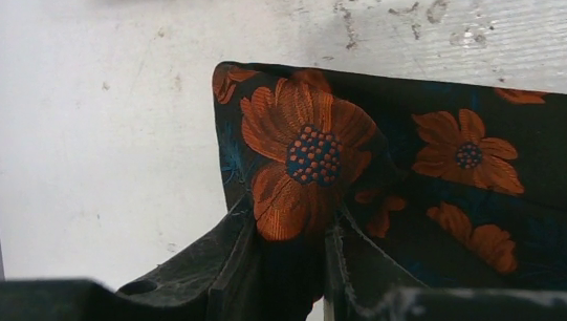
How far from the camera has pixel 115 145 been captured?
32.0 centimetres

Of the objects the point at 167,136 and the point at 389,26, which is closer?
the point at 389,26

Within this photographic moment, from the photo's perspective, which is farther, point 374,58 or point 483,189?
point 374,58

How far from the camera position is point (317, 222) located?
0.114m

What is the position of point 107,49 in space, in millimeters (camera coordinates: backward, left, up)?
(-312, 119, 75)

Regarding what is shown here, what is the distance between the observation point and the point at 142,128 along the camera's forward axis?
29.8 cm

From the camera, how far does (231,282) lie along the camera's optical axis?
7.8 cm

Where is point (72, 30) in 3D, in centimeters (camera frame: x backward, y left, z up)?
(-33.9, 15.4, 9.5)

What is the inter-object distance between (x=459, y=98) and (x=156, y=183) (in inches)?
7.92

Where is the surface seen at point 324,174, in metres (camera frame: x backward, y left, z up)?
(-0.115, -0.011, -0.004)

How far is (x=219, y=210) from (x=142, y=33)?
122 mm

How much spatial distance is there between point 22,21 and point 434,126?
369 mm

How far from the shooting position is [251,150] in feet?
0.400

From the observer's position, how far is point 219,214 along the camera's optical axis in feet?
0.854

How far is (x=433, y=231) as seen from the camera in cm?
17.0

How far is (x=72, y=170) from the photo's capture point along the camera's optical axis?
365mm

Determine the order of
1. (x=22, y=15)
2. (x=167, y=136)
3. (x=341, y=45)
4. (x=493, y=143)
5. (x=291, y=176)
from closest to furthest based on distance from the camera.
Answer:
(x=291, y=176)
(x=493, y=143)
(x=341, y=45)
(x=167, y=136)
(x=22, y=15)

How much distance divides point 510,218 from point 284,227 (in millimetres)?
88

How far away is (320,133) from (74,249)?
32.6cm

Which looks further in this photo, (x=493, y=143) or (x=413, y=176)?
(x=413, y=176)

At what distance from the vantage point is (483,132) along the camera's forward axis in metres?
0.155

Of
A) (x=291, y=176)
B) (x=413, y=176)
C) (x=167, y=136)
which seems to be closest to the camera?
(x=291, y=176)

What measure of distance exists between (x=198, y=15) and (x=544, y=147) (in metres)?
0.186
